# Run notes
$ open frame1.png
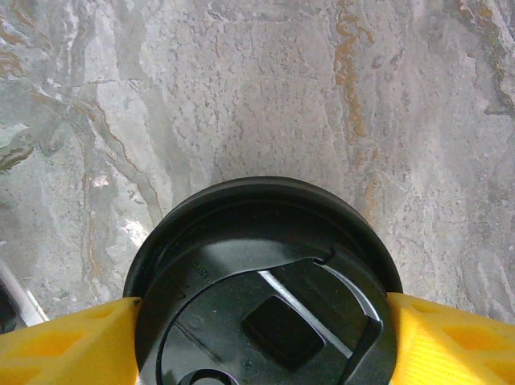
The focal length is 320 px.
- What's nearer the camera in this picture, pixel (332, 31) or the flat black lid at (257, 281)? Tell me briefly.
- The flat black lid at (257, 281) is nearer.
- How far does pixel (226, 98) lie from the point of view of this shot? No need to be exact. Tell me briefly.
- Maybe 16 cm.
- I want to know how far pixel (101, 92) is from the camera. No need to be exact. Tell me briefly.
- Looks like 16 cm.
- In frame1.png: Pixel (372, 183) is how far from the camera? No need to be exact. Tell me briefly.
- Somewhere near 16 cm.
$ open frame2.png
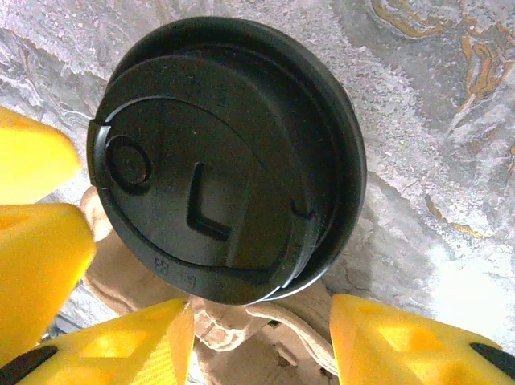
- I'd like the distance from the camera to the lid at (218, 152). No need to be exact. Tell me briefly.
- Looks like 7 cm.
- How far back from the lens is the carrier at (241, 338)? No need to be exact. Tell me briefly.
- I'd estimate 18 cm.
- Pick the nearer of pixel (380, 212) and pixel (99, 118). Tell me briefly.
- Pixel (99, 118), I think.
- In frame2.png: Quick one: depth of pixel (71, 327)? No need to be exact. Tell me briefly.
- Approximately 40 cm.
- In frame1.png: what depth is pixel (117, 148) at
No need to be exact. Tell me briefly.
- Somewhere near 16 cm.
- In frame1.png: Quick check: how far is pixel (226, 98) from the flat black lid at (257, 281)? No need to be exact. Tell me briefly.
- I'd say 11 cm.
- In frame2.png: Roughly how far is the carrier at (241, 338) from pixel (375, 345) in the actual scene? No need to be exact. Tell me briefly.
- It comes to 14 cm.
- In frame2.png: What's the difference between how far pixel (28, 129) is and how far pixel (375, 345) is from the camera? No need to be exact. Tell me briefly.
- It's 3 cm deeper.
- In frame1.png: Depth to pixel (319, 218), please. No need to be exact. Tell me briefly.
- Depth: 9 cm.
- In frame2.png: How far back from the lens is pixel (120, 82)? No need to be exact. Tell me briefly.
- It's 8 cm away.
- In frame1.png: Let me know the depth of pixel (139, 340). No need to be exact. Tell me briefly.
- Its depth is about 8 cm.
